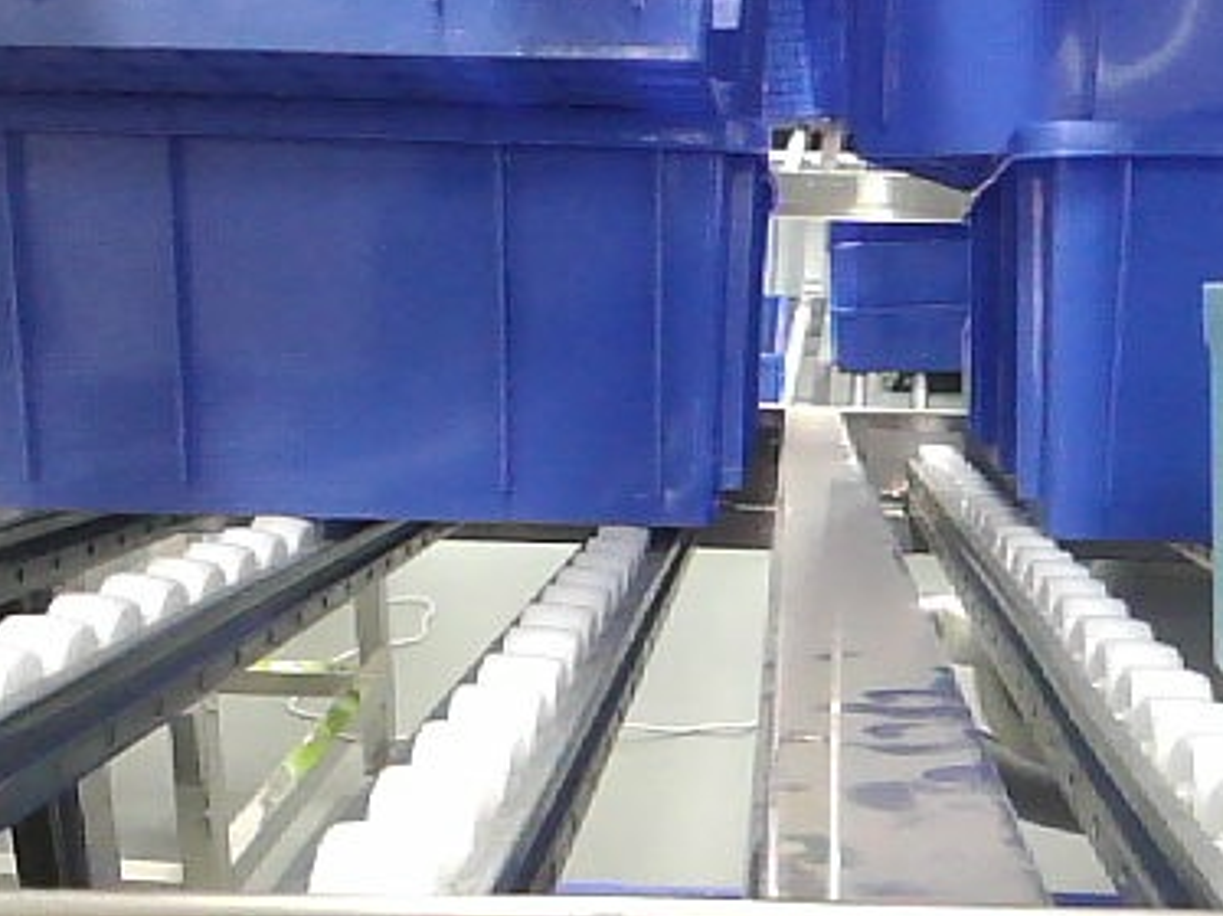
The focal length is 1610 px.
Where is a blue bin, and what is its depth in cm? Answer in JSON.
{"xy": [243, 305], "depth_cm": 67.8}
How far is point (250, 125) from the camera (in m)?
0.649
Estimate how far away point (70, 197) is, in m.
0.671
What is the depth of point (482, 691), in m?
0.449
